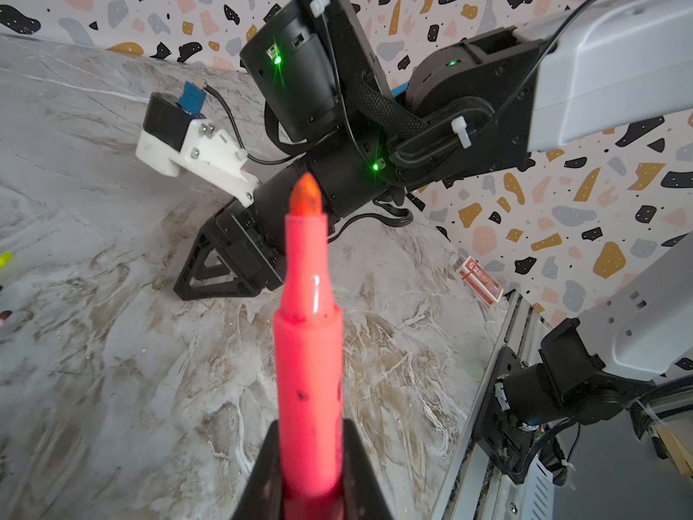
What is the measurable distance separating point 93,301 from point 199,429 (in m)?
0.133

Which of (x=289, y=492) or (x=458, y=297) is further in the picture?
(x=458, y=297)

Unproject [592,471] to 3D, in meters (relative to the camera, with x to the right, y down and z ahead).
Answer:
(0.351, 0.285, 0.448)

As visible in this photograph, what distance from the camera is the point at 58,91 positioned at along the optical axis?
1.077 feet

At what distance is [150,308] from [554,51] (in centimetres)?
32.2

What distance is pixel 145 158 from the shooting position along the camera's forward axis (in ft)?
0.662

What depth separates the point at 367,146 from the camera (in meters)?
0.204

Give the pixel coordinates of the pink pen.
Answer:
(308,360)

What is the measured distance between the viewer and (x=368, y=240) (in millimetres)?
497

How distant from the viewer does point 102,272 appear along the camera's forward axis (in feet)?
0.785

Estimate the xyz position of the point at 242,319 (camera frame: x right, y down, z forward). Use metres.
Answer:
(-0.107, 0.057, 0.287)

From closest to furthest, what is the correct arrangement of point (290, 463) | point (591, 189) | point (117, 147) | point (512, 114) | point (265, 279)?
point (290, 463), point (512, 114), point (265, 279), point (117, 147), point (591, 189)

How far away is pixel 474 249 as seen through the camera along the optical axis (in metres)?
0.710

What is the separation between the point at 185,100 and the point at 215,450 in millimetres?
243

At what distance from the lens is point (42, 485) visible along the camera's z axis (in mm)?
152

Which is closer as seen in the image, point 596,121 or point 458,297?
point 596,121

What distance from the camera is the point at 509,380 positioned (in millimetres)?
413

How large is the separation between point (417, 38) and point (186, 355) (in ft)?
2.341
